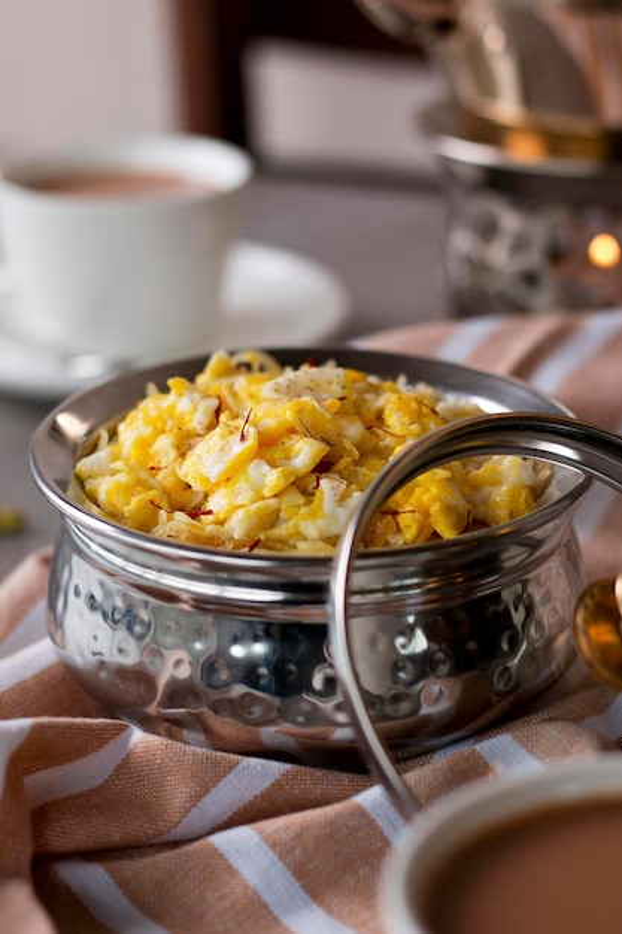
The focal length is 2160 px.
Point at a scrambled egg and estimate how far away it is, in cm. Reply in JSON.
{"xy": [293, 458], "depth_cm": 52.7}
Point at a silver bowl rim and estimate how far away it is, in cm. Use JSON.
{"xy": [132, 388], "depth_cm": 59.3}
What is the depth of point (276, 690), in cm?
50.5
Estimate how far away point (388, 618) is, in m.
0.50
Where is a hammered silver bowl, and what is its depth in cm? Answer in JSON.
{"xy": [278, 606], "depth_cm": 49.5}
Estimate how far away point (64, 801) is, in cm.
51.2
